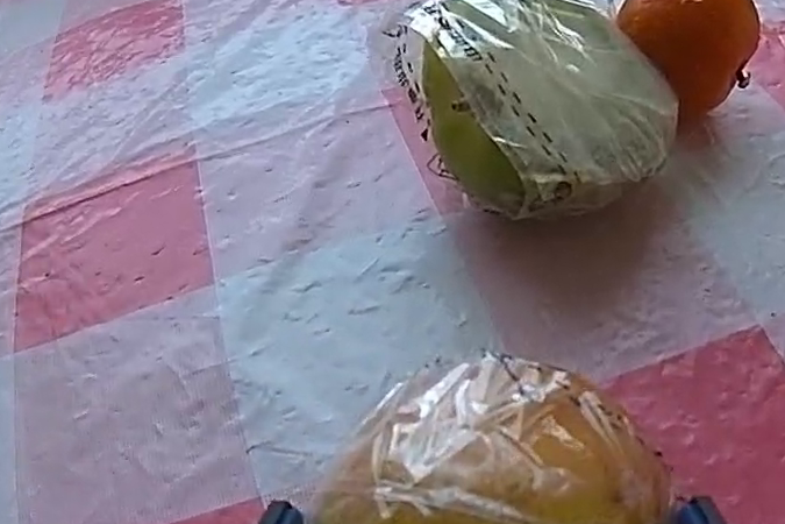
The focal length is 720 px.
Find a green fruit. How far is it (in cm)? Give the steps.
Position in the image: (473, 161)
Endpoints: (422, 83), (512, 213)
Size in the image = √((512 - 422)² + (213 - 83)²) = 158 px
Physical size ≈ 3.4 cm
Depth = focal length × physical size / size in the image = 720 × 3.4 / 158 = 15.5 cm
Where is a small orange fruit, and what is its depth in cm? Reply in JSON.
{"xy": [686, 14], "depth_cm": 16.7}
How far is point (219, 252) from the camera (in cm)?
16.7
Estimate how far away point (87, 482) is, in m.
0.13
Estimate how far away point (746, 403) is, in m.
0.14
